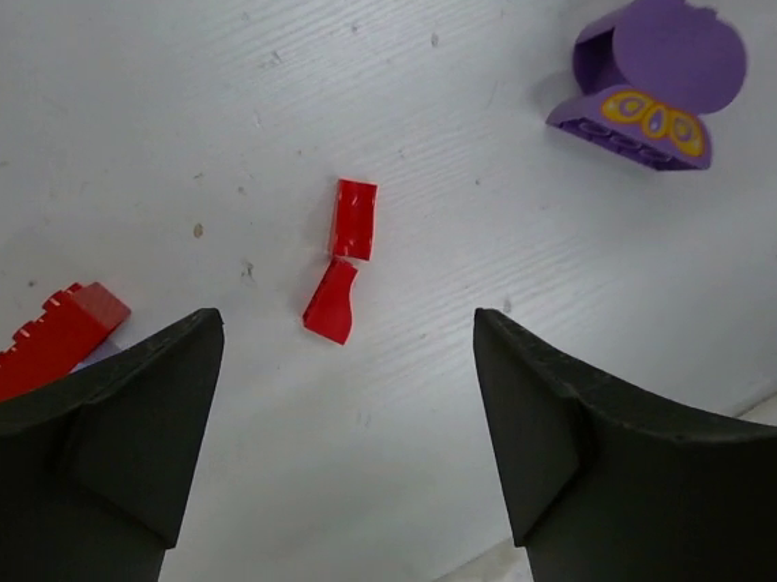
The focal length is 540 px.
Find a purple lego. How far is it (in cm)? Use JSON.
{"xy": [659, 63], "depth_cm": 21.3}
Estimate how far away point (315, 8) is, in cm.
21.9
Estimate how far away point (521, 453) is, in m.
0.105
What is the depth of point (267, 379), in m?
0.238
